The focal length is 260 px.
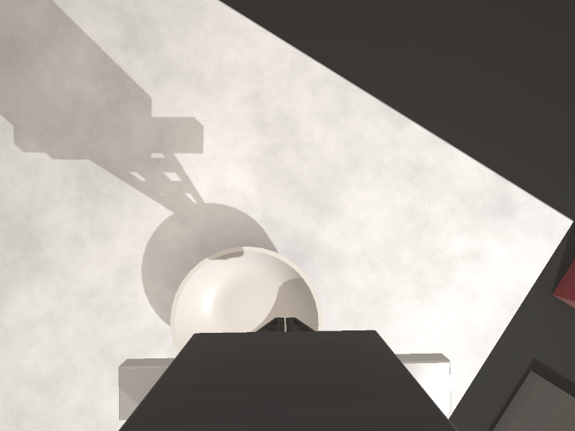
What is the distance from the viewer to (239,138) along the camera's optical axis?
202mm

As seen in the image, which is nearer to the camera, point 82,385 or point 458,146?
point 82,385

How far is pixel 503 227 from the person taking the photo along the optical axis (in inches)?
7.97

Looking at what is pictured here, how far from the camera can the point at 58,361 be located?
0.670ft

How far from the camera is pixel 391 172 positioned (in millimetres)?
202

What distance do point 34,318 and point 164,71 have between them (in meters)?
0.22

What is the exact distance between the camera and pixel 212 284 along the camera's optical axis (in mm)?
194

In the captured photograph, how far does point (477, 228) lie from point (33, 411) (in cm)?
37.3

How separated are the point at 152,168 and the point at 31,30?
0.14 metres

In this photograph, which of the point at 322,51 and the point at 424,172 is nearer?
the point at 424,172

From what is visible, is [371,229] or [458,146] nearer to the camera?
[371,229]

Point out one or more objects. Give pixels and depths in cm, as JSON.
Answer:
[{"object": "bowl", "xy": [242, 294], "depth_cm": 19.9}]

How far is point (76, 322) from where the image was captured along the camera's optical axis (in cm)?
20.4

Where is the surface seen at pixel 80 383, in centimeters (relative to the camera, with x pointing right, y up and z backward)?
(-16.1, -13.1, -20.4)

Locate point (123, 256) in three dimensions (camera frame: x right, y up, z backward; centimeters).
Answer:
(-12.7, -3.2, -20.3)

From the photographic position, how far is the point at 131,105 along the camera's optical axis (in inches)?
7.96

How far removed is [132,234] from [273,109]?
14.6 centimetres

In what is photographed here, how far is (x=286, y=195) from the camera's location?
20.3cm
